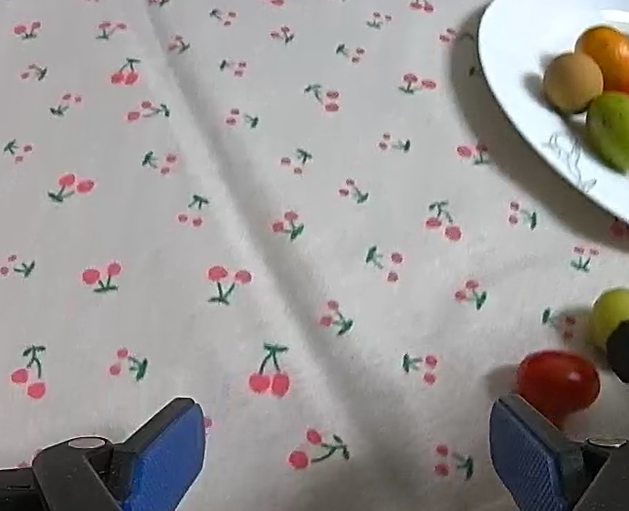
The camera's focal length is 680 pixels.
What's the depth to the surface at (309, 232)? Round it.

The surface at (309, 232) lies at roughly 9 inches from the camera.

From where this photo was taken, how far away is the surface at (18, 423)? Round it.

The scene depth at the surface at (18, 423) is 8 inches.

Compute the depth of the surface at (363, 412) in camera coordinates. Round it.

From the viewpoint of this photo, the surface at (363, 412) is 8 inches away.

